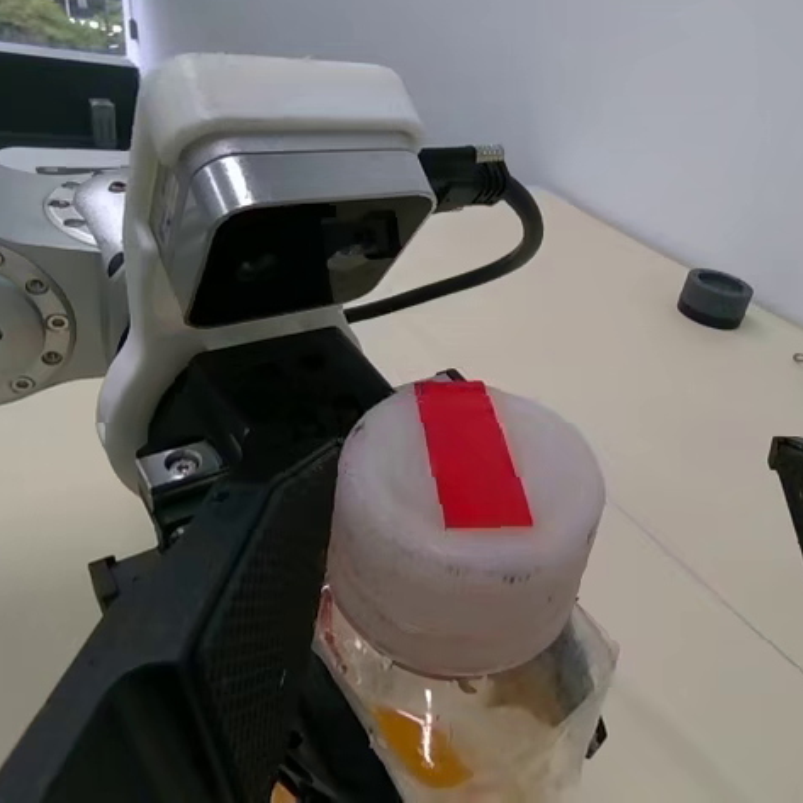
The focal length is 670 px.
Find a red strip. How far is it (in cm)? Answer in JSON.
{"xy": [479, 488], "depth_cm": 10.1}
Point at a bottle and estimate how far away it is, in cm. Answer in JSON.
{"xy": [464, 654], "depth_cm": 9.9}
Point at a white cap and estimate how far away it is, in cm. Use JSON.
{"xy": [450, 600], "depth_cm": 9.3}
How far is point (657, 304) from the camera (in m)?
0.664
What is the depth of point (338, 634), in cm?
10.7
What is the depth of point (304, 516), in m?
0.082
